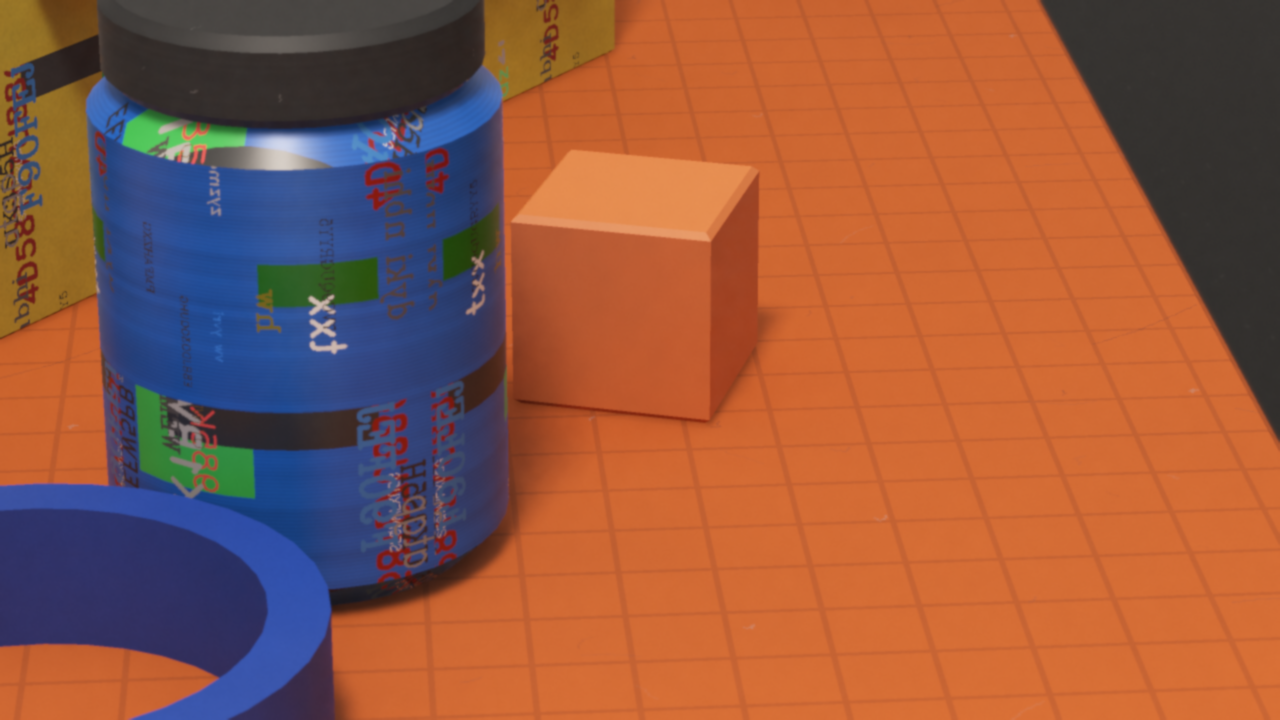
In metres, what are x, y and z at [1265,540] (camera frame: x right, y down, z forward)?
(0.105, 0.030, 0.669)

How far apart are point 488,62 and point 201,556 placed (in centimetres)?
26.5

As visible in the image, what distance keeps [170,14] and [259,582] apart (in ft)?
0.295

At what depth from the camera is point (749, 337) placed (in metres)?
0.737

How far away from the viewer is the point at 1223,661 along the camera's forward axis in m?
0.629

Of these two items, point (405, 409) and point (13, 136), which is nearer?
point (405, 409)

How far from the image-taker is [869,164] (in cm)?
83.6

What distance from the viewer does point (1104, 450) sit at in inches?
27.66

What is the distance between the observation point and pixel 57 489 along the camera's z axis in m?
0.631

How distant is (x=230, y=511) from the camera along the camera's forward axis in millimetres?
624

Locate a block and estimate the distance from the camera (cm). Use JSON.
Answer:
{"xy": [635, 285], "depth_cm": 70.5}

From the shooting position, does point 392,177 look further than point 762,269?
No

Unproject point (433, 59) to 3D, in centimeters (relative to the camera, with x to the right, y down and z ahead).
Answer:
(-3.2, -4.7, 61.7)

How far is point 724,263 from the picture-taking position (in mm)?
711

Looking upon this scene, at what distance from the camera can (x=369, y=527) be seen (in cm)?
63.7

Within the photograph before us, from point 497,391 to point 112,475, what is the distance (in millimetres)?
65

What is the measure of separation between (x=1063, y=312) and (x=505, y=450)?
0.478ft

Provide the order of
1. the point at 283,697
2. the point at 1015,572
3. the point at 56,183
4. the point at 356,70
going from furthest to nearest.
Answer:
the point at 56,183
the point at 1015,572
the point at 356,70
the point at 283,697
